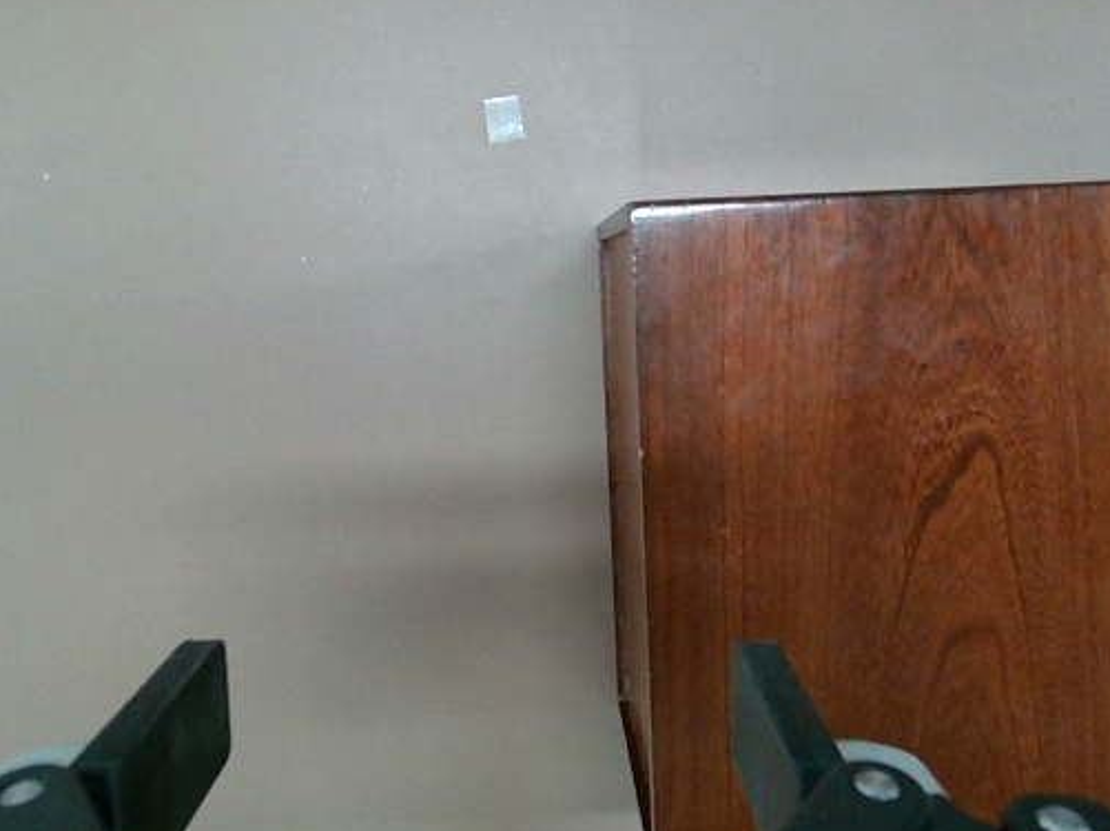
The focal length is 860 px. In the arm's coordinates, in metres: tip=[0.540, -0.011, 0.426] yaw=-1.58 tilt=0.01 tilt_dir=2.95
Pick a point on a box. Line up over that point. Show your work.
Box: at (907, 506)
Going straight down, the gripper lands at: (523, 366)
Error right in the image ≈ 0.179 m
Error up in the image ≈ -0.042 m
Image right, in the arm's axes = (cos(yaw), sin(yaw)) = (cos(-1.58), sin(-1.58)) = (-0.009, -1.000)
Image up, in the arm's axes = (-sin(yaw), cos(yaw)) = (1.000, -0.009)
Move = error right × image right + error up × image up = 0.179 × (-0.009, -1.000) + (-0.042) × (1.000, -0.009) = (-0.044, -0.179) m
Goal = tip + move = (0.540, -0.011) + (-0.044, -0.179) = (0.496, -0.190) m
Distance to move = √((-0.044)² + (-0.179)²) = 0.184 m
Lined up before moving (within 0.02 m)? 0.184 ≥ 0.02, so no
